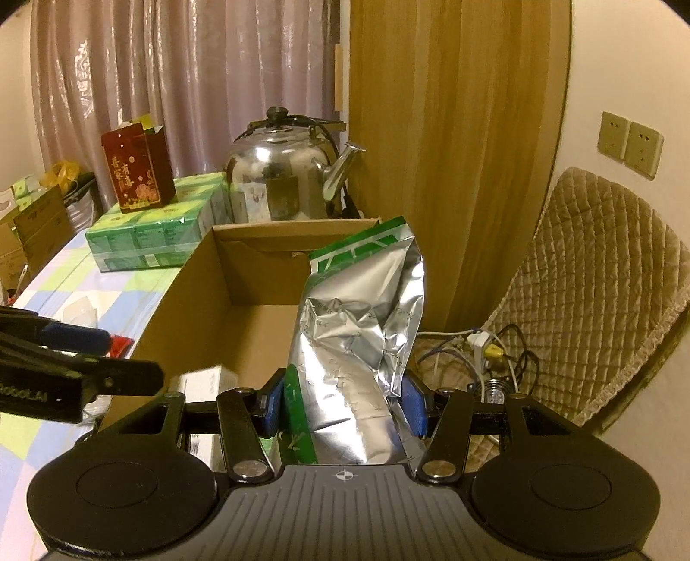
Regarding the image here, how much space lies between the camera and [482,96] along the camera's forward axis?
0.535 metres

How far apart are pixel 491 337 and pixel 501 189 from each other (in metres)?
0.360

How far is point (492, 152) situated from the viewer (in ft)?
2.017

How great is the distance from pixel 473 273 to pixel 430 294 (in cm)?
13.5

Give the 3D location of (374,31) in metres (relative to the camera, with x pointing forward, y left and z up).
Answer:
(0.461, -0.059, 0.511)

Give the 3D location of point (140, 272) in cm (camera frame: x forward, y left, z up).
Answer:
(52.7, 38.6, 5.1)

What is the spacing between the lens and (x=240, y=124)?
130.5cm

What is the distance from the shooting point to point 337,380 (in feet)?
0.361

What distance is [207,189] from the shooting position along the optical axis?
22.64 inches

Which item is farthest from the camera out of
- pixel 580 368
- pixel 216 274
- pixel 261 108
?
pixel 261 108

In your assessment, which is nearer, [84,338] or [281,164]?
[84,338]

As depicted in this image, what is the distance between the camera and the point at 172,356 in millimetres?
274

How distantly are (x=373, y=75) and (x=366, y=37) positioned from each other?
3.35 inches

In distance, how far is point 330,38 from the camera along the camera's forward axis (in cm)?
103.7

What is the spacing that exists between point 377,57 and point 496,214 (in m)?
0.462

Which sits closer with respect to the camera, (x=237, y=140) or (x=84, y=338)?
(x=84, y=338)

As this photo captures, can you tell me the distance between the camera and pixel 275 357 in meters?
0.383

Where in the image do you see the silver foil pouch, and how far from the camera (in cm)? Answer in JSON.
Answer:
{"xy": [358, 354], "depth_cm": 12.2}
